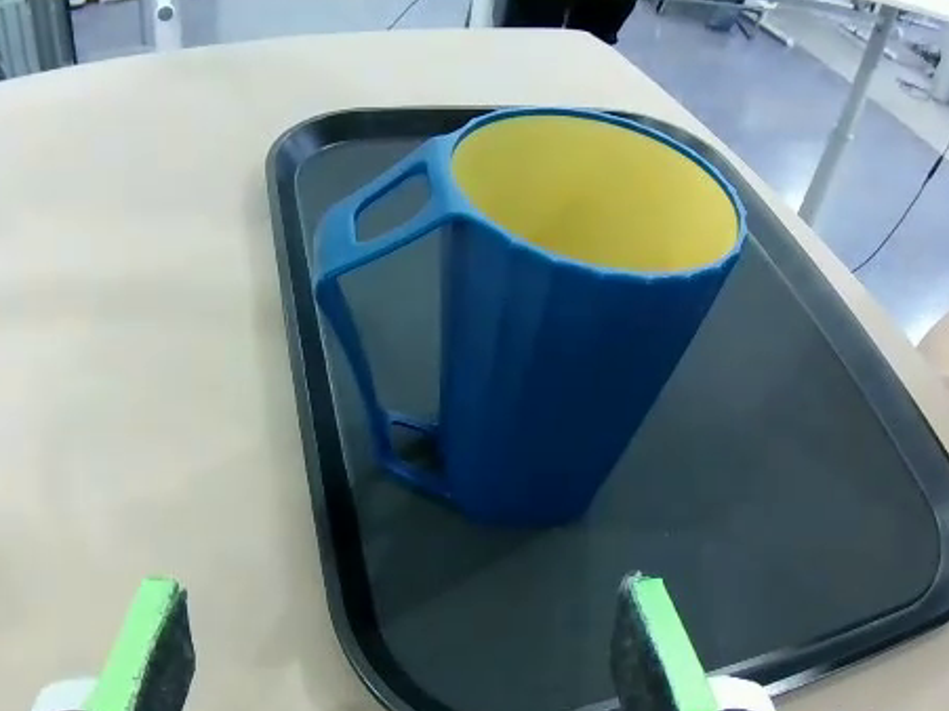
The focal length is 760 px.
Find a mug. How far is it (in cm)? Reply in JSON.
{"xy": [546, 316], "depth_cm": 16.9}
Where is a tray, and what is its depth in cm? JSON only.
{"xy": [811, 545], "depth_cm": 25.0}
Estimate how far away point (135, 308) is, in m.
0.311
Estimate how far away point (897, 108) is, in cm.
290.8
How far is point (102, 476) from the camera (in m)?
0.254
